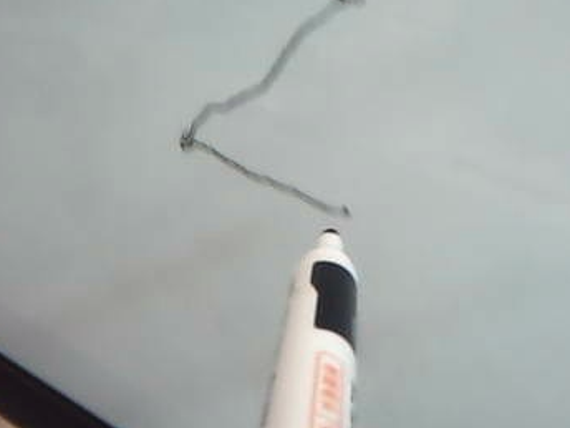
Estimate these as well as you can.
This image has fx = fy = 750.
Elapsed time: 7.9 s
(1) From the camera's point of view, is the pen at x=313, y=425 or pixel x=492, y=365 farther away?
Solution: Pixel x=492, y=365.
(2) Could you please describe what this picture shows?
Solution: A white marker with a black tip and a black patch on its side points at a dark, wobbly, angled line on a pale grey surface.
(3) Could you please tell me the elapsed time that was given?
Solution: 7.9 seconds
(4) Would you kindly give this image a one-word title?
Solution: Drawing
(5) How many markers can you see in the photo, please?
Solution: There is one marker.
